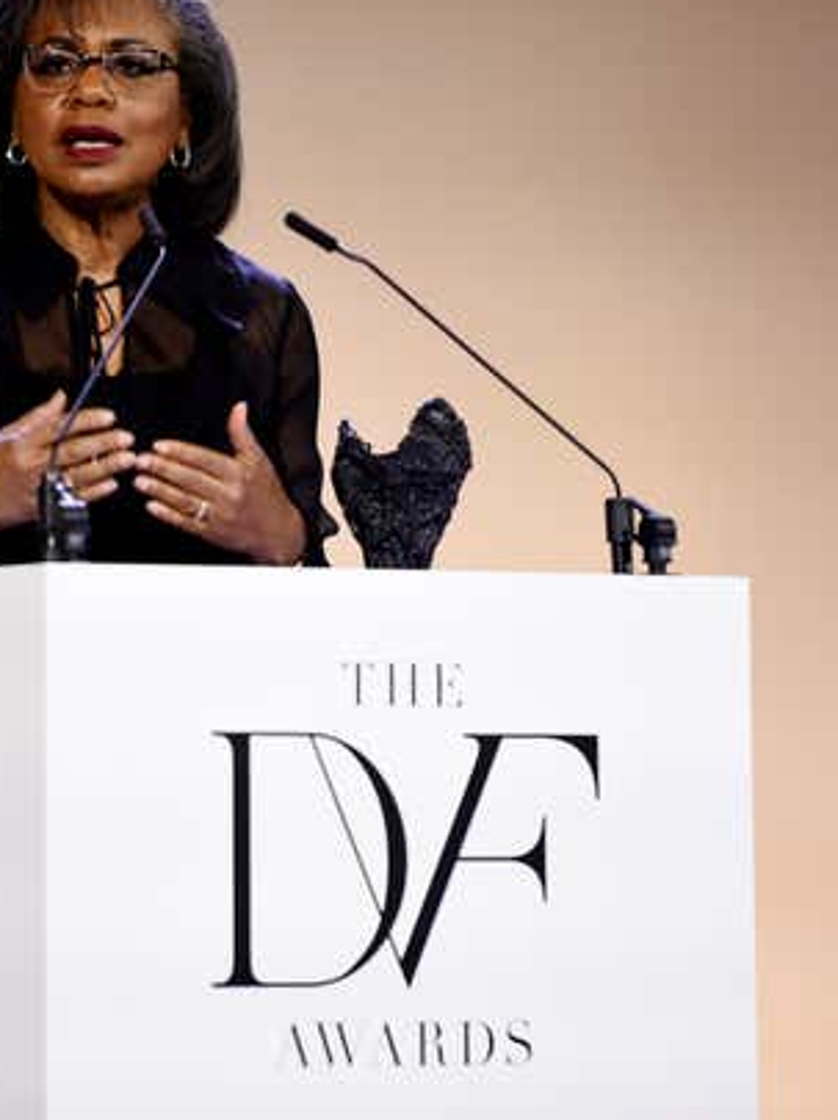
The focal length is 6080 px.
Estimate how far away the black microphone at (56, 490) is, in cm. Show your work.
Edge pixels: (155, 219), (63, 563)
Physical span across the line of sight: about 28.3 cm
Span in pixels = sqrt((155 - 63)^2 + (563 - 219)^2) = 356 px
Depth = focal length * physical span / span in pixels = 6080 * 28.3 / 356 = 483.3 cm
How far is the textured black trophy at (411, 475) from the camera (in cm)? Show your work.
Edge pixels: (426, 400), (426, 570)
Physical span across the line of sight: about 16.5 cm
Span in pixels = 570 - 400 = 170 px
Depth = focal length * physical span / span in pixels = 6080 * 16.5 / 170 = 590.1 cm
